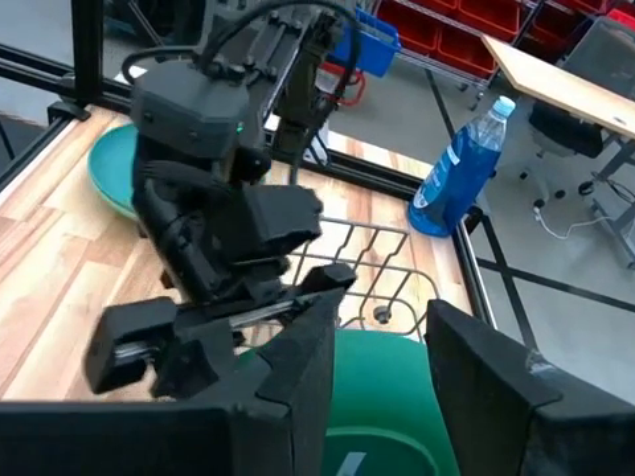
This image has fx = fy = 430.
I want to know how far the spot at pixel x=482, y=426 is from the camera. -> 71mm
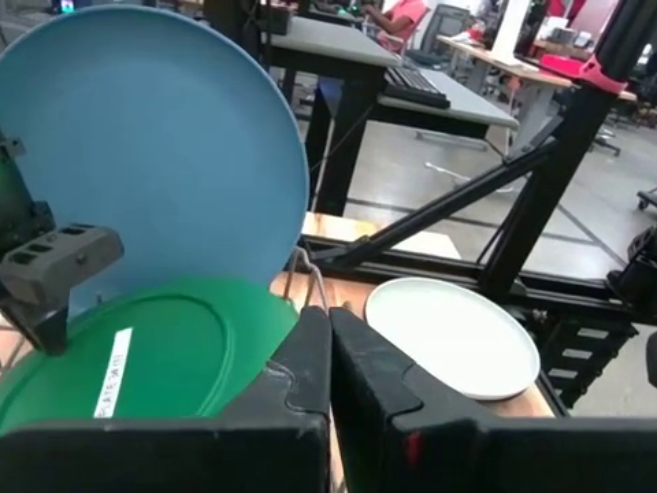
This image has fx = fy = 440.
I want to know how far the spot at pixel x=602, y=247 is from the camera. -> 2960mm
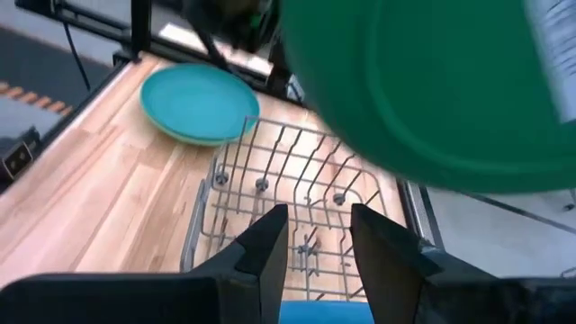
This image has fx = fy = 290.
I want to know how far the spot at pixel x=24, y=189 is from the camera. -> 432mm
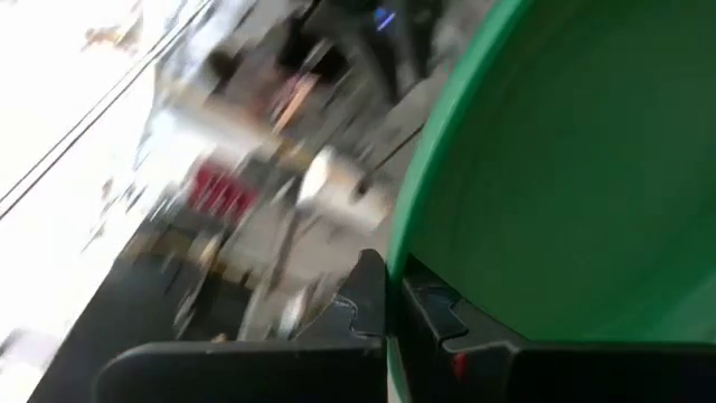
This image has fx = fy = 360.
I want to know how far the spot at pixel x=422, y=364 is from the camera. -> 74mm
